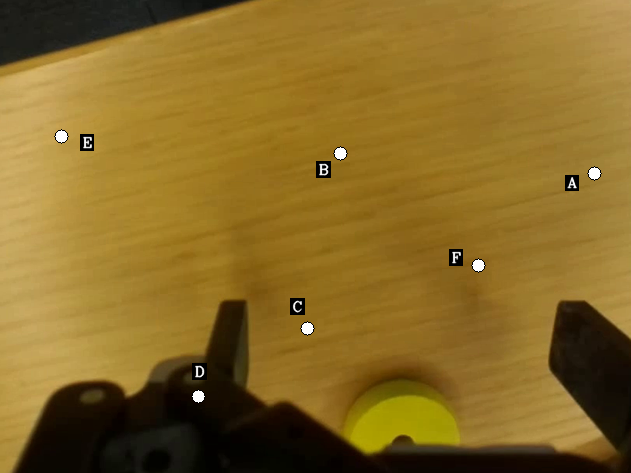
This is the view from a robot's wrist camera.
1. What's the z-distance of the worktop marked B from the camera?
About 166 millimetres.
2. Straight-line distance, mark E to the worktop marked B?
About 79 millimetres.
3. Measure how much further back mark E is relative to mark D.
About 50 millimetres.
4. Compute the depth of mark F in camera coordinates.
About 178 millimetres.
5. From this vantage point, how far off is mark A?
About 175 millimetres.
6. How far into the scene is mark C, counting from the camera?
About 178 millimetres.
